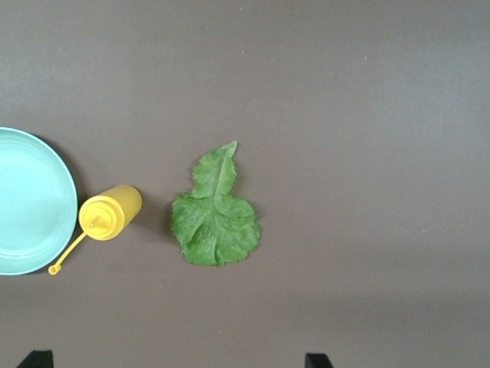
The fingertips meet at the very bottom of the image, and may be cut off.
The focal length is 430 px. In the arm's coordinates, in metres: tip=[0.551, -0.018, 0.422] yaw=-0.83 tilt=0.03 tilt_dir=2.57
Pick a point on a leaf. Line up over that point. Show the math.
Leaf: pixel (216, 230)
Going straight down, the gripper lands at: (209, 214)
Gap right in the image ≈ 0.009 m
Gap up in the image ≈ -0.022 m
Image right, in the arm's axes = (cos(yaw), sin(yaw)) = (cos(-0.83), sin(-0.83)) = (0.675, -0.738)
Image up, in the arm's axes = (-sin(yaw), cos(yaw)) = (0.738, 0.675)
Move = gap right × image right + gap up × image up = 0.009 × (0.675, -0.738) + (-0.022) × (0.738, 0.675) = (-0.010, -0.021) m
New position = tip + move = (0.551, -0.018) + (-0.010, -0.021) = (0.541, -0.039) m
Length of the move = √((-0.010)² + (-0.021)²) = 0.023 m
Lined up already (within 0.02 m)? 0.023 ≥ 0.02, so no
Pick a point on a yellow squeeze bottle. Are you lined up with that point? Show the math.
Yellow squeeze bottle: pixel (109, 211)
Going straight down, the gripper lands at: (209, 214)
Gap right in the image ≈ -0.098 m
Gap up in the image ≈ 0.023 m
Image right, in the arm's axes = (cos(yaw), sin(yaw)) = (cos(-0.83), sin(-0.83)) = (0.675, -0.738)
Image up, in the arm's axes = (-sin(yaw), cos(yaw)) = (0.738, 0.675)
Move = gap right × image right + gap up × image up = -0.098 × (0.675, -0.738) + 0.023 × (0.738, 0.675) = (-0.049, 0.088) m
New position = tip + move = (0.551, -0.018) + (-0.049, 0.088) = (0.502, 0.070) m
Length of the move = √((-0.049)² + 0.088²) = 0.101 m
Lined up (within 0.02 m)? 0.101 ≥ 0.02, so no
